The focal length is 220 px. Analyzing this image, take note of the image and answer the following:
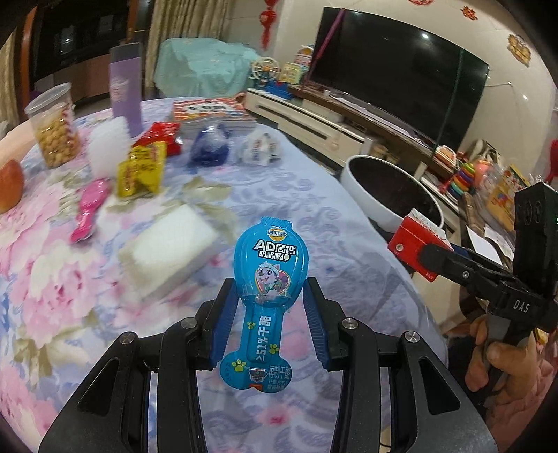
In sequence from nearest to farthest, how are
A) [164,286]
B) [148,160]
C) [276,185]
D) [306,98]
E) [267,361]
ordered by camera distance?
[267,361] < [164,286] < [148,160] < [276,185] < [306,98]

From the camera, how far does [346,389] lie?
0.048 m

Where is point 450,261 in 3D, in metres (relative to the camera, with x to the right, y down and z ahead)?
(0.118, 0.021, 0.101)

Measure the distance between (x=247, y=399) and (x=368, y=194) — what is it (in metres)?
0.265

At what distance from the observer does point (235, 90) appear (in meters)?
1.595

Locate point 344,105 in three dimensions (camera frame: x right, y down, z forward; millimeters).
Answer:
(487, -797, 1161)

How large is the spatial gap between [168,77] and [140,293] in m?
2.230

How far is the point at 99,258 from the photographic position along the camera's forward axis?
0.524ft

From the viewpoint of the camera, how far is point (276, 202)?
0.253 m

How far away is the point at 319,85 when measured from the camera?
1.307 meters

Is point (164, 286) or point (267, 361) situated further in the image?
point (164, 286)

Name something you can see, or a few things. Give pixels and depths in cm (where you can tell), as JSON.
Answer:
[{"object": "blue cheese-stick wrapper", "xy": [272, 265], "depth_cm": 11.5}, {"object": "flowered tablecloth", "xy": [63, 244]}, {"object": "crumpled blue bag", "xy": [209, 148], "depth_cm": 27.6}, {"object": "bin", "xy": [363, 195], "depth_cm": 26.9}, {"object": "pink wrapper", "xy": [89, 206], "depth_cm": 18.4}, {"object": "snack jar", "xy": [52, 129]}]

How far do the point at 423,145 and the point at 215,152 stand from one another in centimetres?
125.6

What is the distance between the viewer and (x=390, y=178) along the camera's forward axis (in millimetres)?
384

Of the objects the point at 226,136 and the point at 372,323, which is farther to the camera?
the point at 226,136

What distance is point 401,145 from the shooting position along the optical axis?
3.227 feet

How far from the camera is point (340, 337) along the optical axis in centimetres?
7.2

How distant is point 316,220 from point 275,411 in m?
0.198
